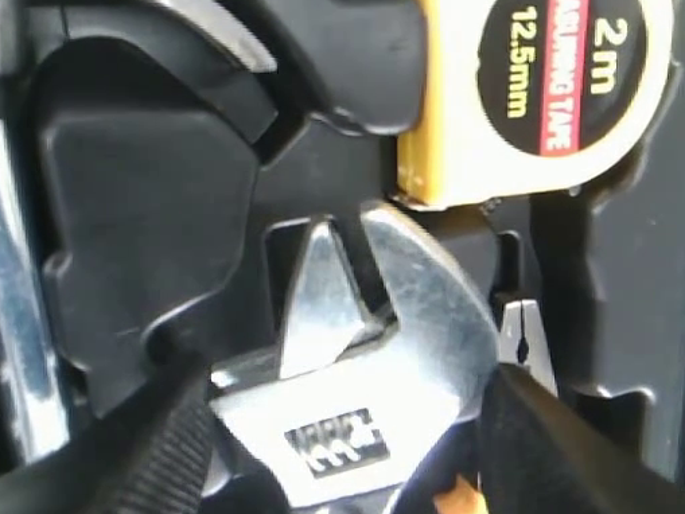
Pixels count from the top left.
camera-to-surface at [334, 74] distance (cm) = 12.4
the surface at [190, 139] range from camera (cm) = 12.1
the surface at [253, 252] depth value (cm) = 13.7
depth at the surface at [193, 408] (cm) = 10.1
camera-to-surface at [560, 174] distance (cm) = 14.5
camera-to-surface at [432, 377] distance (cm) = 11.3
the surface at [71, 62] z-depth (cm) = 12.1
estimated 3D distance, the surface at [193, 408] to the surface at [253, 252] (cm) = 4.3
